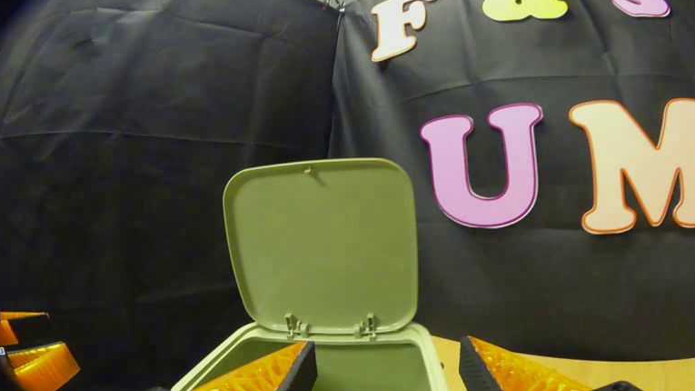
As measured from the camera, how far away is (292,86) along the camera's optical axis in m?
0.957

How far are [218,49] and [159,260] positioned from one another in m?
0.791

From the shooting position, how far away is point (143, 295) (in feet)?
2.367

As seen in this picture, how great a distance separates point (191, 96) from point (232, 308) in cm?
75.2

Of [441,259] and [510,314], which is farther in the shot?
[441,259]

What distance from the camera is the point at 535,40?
0.523 meters

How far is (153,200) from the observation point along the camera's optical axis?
766 millimetres

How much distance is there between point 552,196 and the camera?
497mm

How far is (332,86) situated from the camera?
3.463 ft

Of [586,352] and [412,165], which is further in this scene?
[412,165]

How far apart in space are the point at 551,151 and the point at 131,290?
119.1cm

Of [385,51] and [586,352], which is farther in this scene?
[385,51]

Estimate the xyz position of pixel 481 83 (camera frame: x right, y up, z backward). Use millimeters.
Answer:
(310, 320, -626)

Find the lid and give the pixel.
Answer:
(321,243)

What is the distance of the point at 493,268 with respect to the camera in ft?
1.913

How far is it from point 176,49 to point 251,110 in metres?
0.391

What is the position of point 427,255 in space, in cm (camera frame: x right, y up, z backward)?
(20.0, -16.5, -71.5)

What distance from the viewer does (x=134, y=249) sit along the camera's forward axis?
726mm
